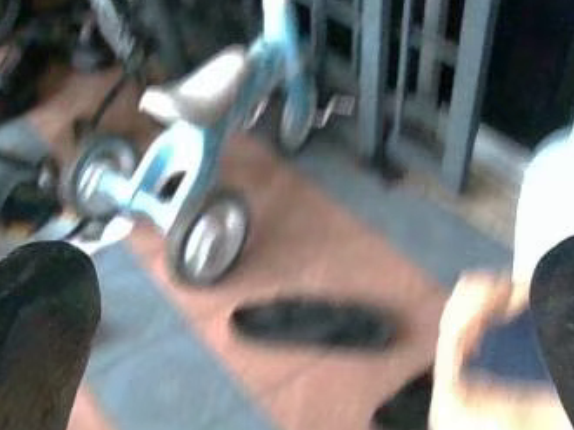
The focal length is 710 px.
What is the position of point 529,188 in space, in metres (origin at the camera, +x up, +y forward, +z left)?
(0.016, 0.436, -0.149)

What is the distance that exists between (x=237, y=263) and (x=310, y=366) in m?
0.24

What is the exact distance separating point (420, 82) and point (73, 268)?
1174mm

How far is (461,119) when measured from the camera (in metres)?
1.13

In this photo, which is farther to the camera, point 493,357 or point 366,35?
point 366,35

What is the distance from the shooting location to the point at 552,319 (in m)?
0.10

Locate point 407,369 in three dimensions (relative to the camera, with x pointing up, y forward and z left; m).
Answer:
(-0.225, 1.015, -0.174)

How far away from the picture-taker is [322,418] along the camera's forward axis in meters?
0.97

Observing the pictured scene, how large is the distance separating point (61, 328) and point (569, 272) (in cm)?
6.7

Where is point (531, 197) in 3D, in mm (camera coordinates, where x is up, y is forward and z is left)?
(10, 430, -148)

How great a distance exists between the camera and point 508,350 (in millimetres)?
269

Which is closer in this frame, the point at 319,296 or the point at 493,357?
the point at 493,357

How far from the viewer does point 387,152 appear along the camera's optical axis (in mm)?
1324

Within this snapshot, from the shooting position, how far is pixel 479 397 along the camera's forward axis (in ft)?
0.92

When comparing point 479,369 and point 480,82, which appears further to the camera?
point 480,82

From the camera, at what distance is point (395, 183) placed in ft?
4.36

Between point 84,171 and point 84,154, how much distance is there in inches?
1.22

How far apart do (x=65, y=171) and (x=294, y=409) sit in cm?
55.4

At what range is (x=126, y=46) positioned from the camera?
1.35 metres

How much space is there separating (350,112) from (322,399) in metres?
0.57

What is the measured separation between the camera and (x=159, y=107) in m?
1.09
